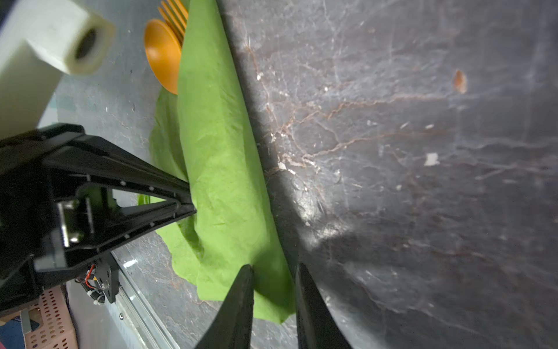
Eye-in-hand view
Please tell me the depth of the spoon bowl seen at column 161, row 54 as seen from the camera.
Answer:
Roughly 14.2 centimetres.
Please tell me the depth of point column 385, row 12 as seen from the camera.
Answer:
Roughly 7.4 centimetres.
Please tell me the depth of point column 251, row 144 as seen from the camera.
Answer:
Roughly 10.8 centimetres.
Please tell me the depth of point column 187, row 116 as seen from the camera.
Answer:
Roughly 12.2 centimetres.
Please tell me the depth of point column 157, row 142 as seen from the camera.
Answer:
Roughly 17.5 centimetres.
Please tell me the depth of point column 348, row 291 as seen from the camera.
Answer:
Roughly 9.4 centimetres.
